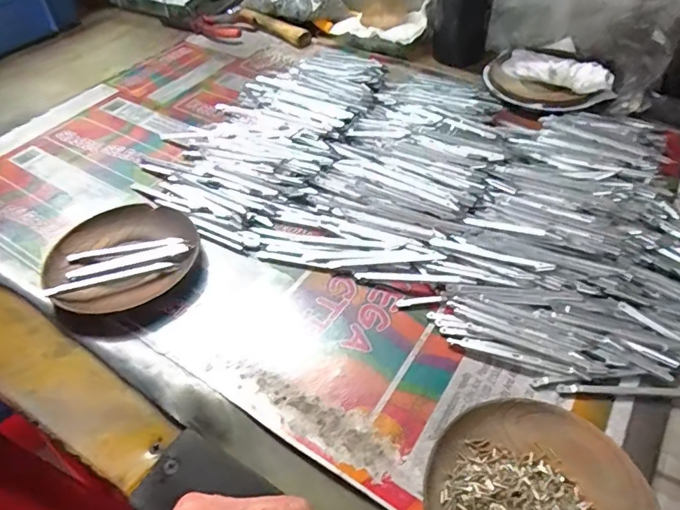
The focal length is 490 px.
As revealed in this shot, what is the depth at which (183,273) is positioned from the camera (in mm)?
373

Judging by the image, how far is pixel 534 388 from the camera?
0.31m

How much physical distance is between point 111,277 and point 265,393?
0.16 m

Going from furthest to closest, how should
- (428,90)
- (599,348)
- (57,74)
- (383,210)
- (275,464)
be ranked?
1. (57,74)
2. (428,90)
3. (383,210)
4. (599,348)
5. (275,464)

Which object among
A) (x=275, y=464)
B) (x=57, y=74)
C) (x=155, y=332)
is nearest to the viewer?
(x=275, y=464)

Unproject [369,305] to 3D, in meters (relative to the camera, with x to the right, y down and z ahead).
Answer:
(0.022, 0.037, 0.362)

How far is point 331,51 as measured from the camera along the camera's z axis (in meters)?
0.63

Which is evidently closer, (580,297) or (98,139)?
(580,297)

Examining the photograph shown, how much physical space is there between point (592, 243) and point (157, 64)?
21.43 inches

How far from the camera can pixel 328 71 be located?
542mm

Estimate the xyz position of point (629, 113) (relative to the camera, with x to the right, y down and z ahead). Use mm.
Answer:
(299, -146, 505)

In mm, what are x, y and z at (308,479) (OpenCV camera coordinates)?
(-18, 129, 280)

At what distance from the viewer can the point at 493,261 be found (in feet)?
1.19

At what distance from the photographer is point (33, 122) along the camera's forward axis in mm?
538

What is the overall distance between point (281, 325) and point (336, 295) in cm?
4.9

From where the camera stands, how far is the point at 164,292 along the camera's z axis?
14.18 inches

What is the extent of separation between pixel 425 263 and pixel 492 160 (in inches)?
4.25

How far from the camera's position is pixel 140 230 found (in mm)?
408

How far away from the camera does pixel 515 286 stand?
346 millimetres

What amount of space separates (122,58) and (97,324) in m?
0.41

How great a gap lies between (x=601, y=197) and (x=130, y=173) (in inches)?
16.46

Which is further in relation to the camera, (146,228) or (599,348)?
(146,228)
